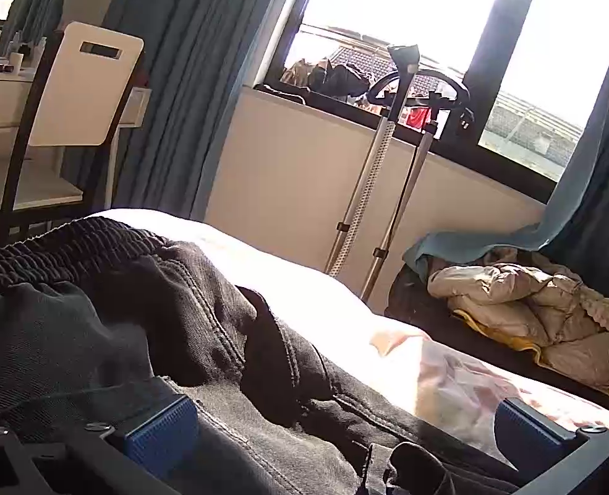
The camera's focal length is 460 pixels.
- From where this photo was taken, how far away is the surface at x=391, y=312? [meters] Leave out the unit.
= 1.36
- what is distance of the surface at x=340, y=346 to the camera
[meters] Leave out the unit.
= 0.45
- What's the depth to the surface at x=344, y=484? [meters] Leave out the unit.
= 0.28
